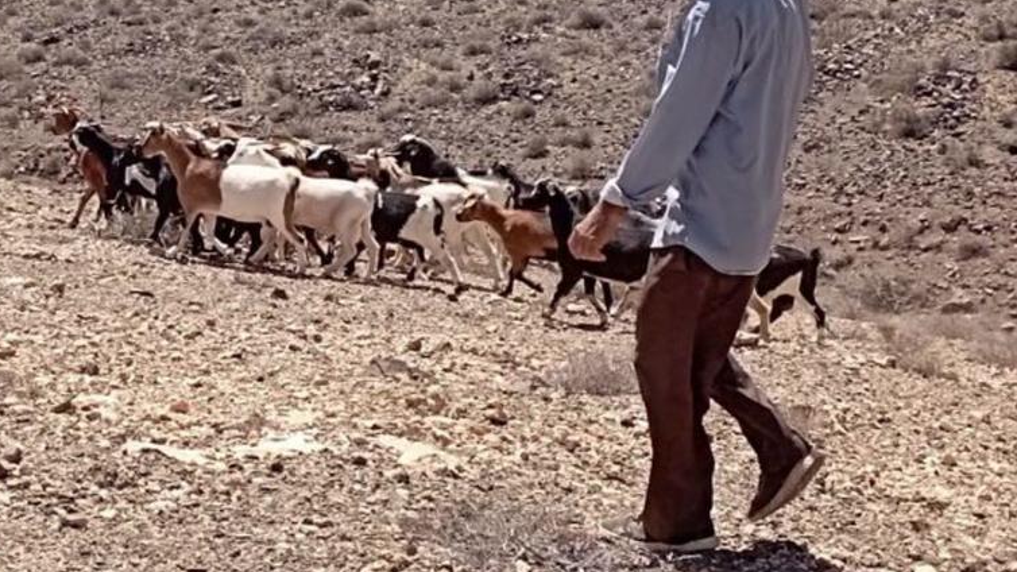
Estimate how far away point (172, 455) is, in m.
7.320
